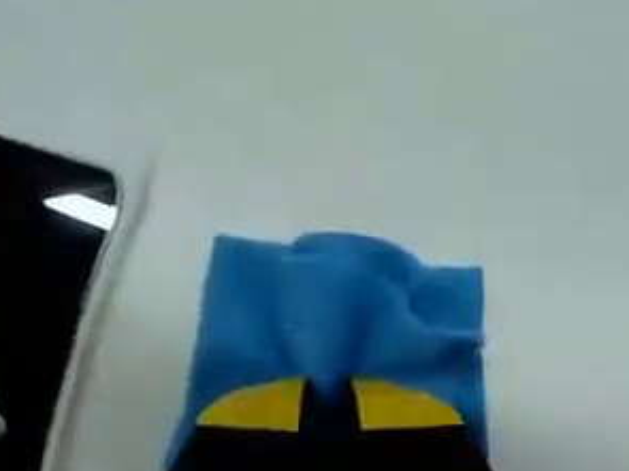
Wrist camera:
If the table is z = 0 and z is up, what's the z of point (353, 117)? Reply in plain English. Relative to the table, the height of point (353, 117) is 0.000 m.
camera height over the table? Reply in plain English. The lens's height over the table is 0.139 m.
